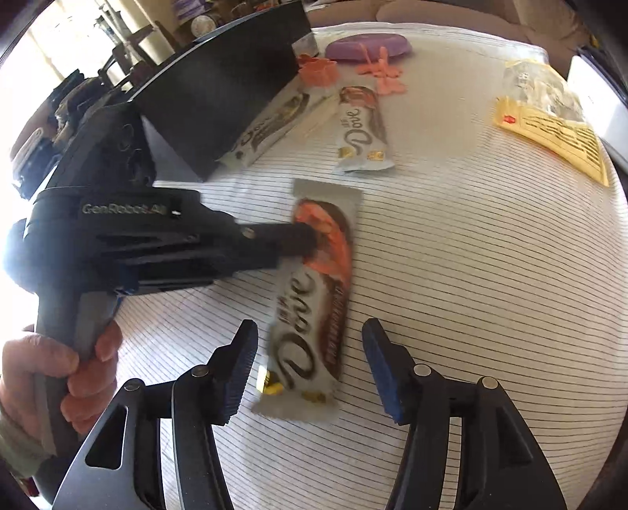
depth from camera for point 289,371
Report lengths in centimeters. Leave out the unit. 12.5
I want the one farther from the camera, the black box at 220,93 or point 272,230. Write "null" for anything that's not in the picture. black box at 220,93
